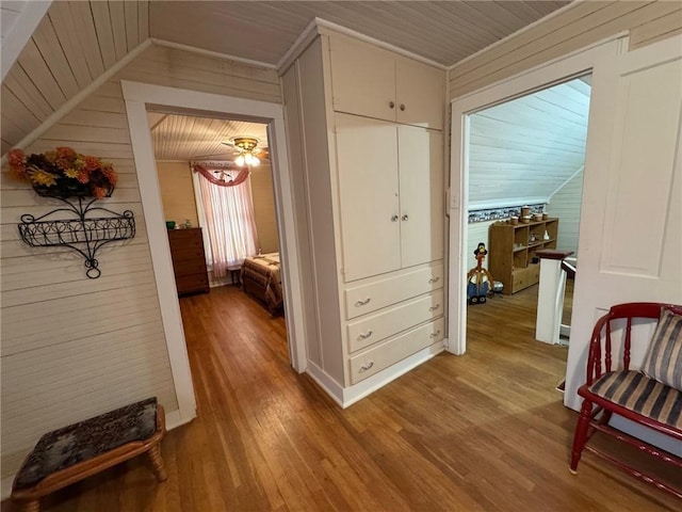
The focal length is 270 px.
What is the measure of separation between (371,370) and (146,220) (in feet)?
5.79

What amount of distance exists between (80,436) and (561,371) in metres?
3.13

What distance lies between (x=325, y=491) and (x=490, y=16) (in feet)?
8.73

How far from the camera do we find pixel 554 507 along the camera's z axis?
1.22m

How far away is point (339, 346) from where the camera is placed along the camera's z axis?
6.15 ft

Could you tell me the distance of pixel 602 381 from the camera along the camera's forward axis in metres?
1.32

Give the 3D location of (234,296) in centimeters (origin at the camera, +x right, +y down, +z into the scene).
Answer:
(-181, 68, 467)

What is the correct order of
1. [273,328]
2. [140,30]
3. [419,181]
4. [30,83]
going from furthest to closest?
1. [273,328]
2. [419,181]
3. [140,30]
4. [30,83]

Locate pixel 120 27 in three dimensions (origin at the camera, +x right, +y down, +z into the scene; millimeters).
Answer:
(-968, -1006, 1202)

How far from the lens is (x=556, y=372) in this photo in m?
2.12

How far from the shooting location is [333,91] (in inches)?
62.5

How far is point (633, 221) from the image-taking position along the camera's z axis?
1.39 metres

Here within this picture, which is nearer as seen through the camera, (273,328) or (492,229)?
(273,328)

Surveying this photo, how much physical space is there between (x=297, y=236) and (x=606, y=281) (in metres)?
1.93

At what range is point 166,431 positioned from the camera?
1.78m

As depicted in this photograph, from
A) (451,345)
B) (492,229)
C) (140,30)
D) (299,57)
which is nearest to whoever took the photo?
(140,30)

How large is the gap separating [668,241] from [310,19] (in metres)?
2.10

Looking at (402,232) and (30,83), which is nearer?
(30,83)

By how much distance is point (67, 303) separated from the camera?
57.5 inches

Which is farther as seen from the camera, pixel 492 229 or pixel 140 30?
pixel 492 229

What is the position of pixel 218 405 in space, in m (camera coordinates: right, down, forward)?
(-0.89, 1.10, 2.00)

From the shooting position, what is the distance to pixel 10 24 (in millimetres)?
692

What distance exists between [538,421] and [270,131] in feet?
8.55
